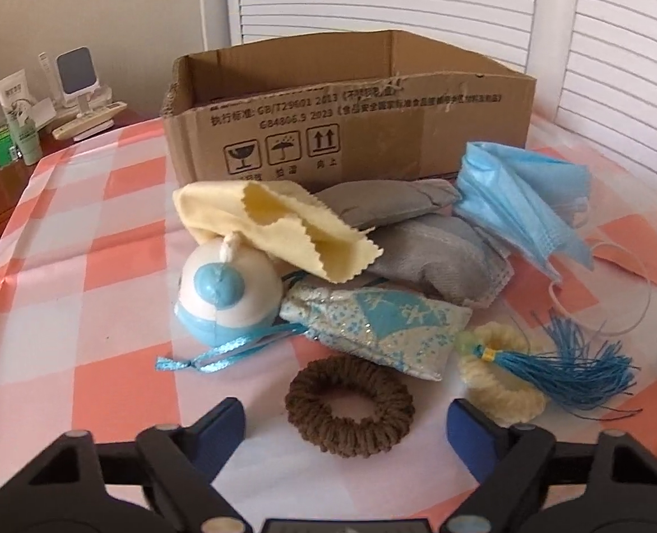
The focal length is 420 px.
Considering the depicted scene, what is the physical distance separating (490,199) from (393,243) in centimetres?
5.6

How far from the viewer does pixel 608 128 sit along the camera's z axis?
39.3 centimetres

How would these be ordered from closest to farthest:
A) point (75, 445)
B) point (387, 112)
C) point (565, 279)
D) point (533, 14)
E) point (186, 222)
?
point (75, 445)
point (186, 222)
point (565, 279)
point (387, 112)
point (533, 14)

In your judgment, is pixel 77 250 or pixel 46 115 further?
pixel 46 115

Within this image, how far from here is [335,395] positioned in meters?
0.158

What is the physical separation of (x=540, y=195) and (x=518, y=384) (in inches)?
5.49

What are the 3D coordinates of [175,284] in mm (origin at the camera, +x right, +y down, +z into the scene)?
(-86, 9, 223)

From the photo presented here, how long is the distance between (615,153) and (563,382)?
0.398 meters

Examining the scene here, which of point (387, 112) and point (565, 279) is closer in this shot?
point (565, 279)

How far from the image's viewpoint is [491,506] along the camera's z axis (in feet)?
0.199

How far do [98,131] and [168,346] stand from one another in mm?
578

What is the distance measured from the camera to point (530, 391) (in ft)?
0.467

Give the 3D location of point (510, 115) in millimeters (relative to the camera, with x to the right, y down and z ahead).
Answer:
(130, -113, 270)

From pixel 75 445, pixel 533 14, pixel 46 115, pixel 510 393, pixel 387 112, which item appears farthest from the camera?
pixel 46 115

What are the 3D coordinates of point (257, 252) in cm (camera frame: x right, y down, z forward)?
(-2.9, -0.6, 16.8)

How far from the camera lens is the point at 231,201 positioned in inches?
5.61

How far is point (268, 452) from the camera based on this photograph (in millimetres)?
147

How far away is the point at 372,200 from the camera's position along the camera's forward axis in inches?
8.44

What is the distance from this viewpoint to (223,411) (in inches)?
4.91

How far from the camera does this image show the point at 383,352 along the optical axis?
153mm

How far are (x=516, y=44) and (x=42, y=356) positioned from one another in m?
0.601

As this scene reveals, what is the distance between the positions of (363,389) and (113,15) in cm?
97.0

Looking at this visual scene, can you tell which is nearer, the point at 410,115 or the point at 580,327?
the point at 580,327
